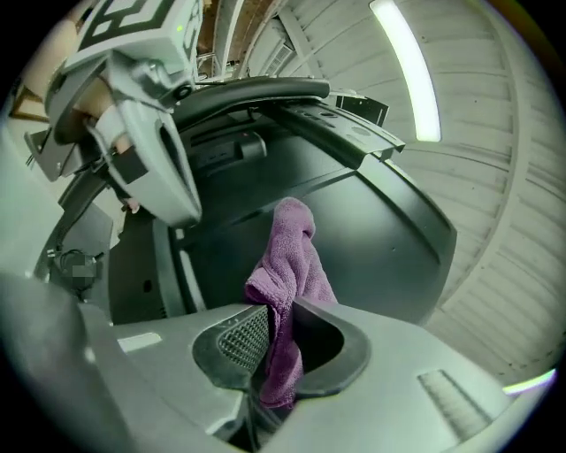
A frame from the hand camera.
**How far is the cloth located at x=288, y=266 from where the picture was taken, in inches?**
4.1 in

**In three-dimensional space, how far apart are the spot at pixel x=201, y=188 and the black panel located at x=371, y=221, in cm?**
28.2 cm

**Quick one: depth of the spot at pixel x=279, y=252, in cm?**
10.7 cm

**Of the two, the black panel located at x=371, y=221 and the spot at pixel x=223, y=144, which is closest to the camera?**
the black panel located at x=371, y=221

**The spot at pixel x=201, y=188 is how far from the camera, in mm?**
206 mm

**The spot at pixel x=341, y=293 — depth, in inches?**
5.1 in

